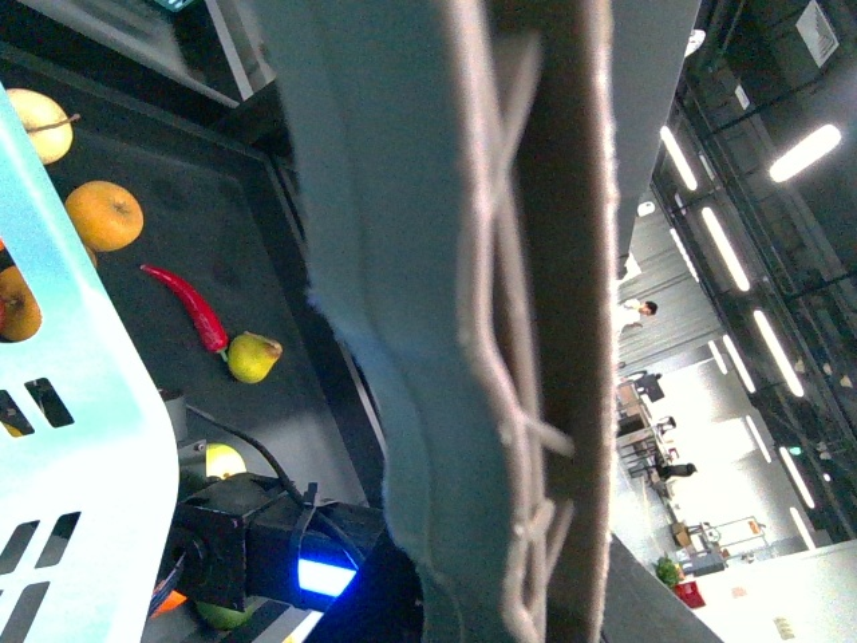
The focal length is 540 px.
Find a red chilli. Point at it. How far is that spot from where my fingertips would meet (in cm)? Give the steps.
Where the fingertips would meet: at (474, 440), depth ≈ 10.2 cm
Red chilli: at (194, 307), depth ≈ 69.4 cm
Ahead = object depth − fingertip depth = 69.4 − 10.2 = 59.2 cm
Right of the fingertips ≈ -31.3 cm
Down from the fingertips ≈ -4.9 cm
Distance = √(ahead² + right² + down²) = √(59.2² + (-31.3)² + (-4.9)²) = 67.1 cm
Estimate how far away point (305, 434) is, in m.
0.819
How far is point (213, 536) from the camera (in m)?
0.337
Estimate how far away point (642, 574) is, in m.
0.067
